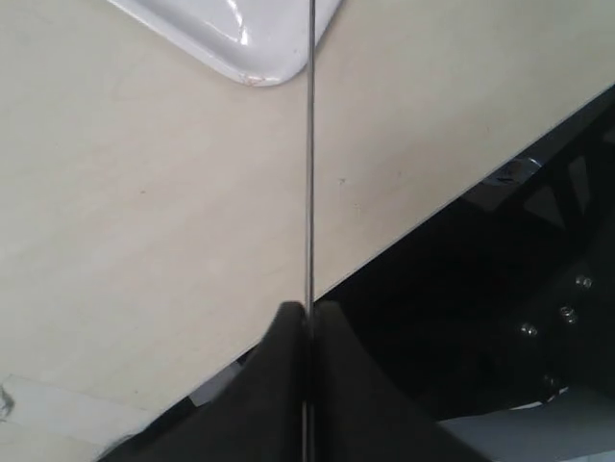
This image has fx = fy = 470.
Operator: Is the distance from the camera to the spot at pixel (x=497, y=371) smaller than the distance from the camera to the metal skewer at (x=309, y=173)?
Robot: no
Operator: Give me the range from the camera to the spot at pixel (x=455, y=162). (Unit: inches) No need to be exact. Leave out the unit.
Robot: 11
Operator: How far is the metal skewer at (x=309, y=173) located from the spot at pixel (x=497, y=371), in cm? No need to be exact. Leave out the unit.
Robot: 18
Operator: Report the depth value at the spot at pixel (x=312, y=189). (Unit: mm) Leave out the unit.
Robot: 250
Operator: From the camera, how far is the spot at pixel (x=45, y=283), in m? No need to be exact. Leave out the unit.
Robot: 0.21
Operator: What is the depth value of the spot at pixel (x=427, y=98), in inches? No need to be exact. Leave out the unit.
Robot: 11
